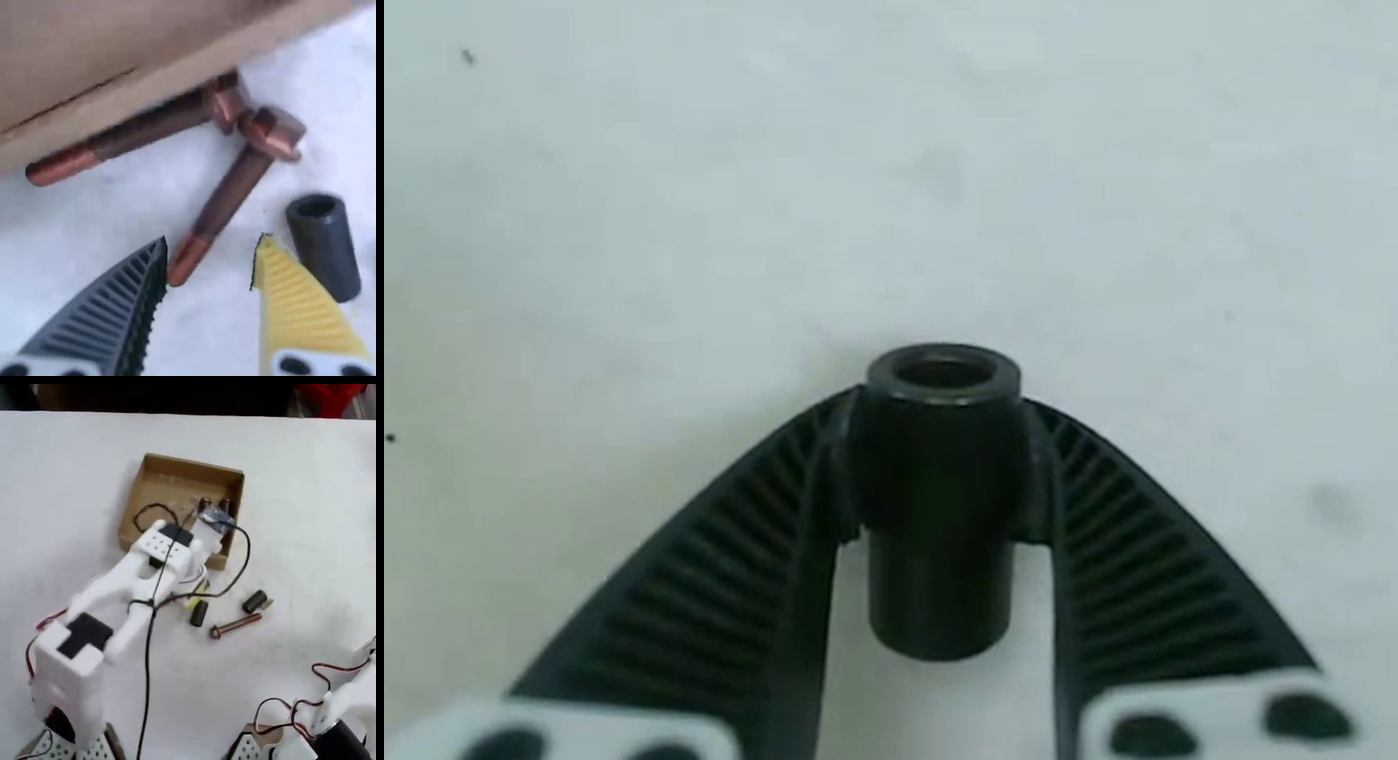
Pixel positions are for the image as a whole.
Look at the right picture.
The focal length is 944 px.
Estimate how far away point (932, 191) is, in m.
0.135
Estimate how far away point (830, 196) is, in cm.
13.5
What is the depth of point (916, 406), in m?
0.111
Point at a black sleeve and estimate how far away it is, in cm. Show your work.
Pixel: (937, 542)
Endpoints: (936, 345), (936, 659)
Span in the image = 659 − 345 = 314 px
Real span ≈ 4.1 cm
Distance = focal length × real span ÷ span in the image = 944 × 4.1 ÷ 314 = 12.3 cm
